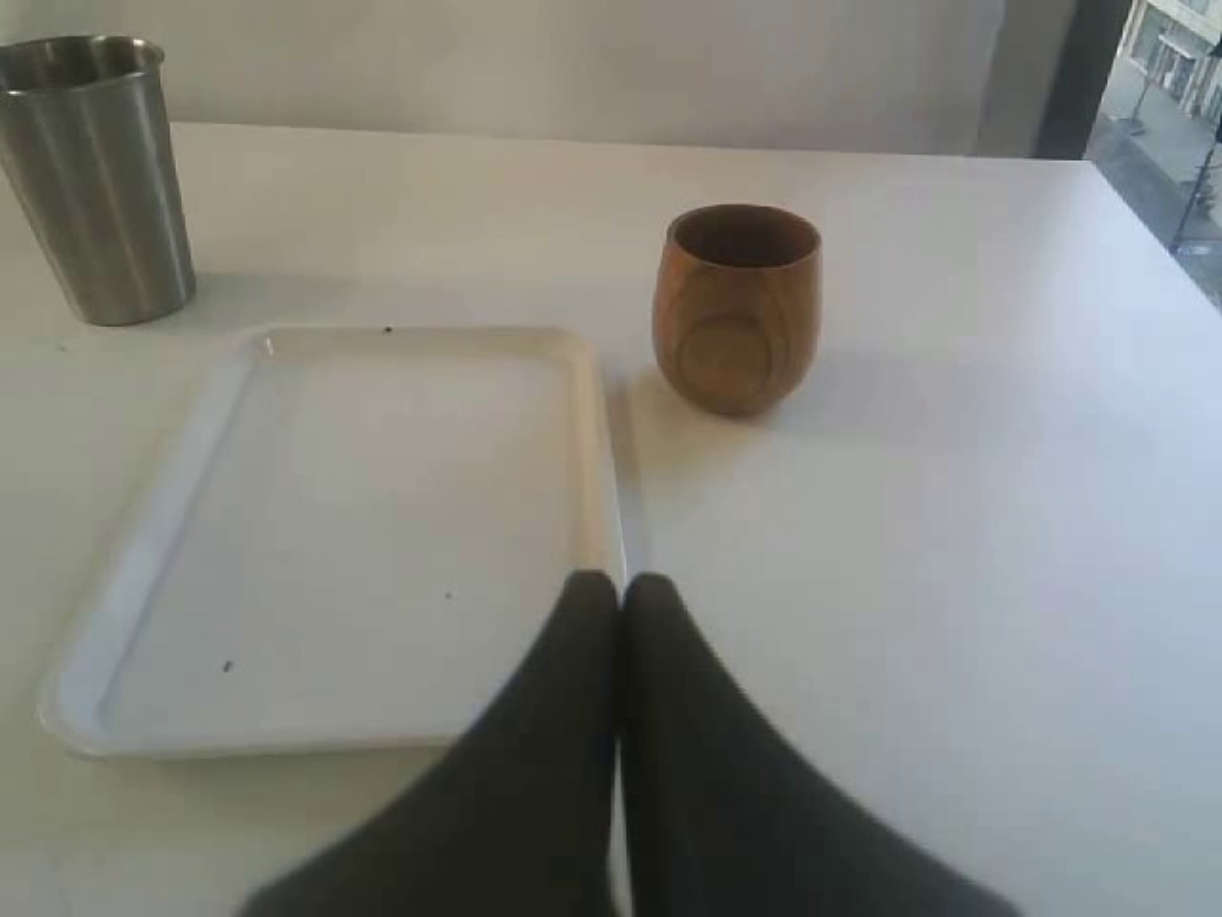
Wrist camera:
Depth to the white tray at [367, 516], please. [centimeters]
39 cm
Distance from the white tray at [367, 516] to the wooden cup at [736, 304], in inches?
7 in
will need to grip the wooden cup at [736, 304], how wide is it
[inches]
3 in
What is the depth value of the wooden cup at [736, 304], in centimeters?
41 cm
